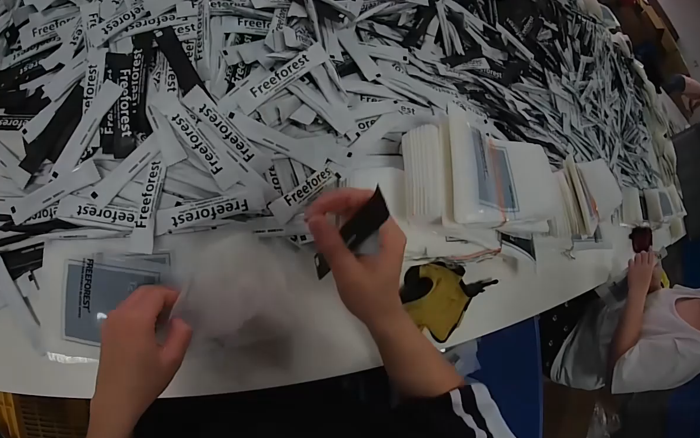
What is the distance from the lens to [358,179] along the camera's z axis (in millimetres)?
423

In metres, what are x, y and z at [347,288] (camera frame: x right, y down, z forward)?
(-0.002, 0.055, 0.281)

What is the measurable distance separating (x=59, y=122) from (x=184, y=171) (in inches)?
6.35

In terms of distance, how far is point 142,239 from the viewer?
0.294 metres

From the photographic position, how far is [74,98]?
291 mm

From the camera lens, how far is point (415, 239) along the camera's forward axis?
0.431 meters

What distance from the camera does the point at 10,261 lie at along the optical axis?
10.08 inches

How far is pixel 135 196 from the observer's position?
0.311 m

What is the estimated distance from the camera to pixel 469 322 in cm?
54.9

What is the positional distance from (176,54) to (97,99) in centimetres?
10.7

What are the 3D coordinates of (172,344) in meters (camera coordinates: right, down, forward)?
(-0.140, 0.104, 0.255)

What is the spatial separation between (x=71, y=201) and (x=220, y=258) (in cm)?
16.9

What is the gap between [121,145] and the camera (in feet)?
1.018

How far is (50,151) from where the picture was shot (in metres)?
0.279

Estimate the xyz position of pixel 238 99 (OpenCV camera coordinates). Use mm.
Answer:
(-122, -135, 374)

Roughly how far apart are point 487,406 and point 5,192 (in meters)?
0.571

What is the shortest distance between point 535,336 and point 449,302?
397mm
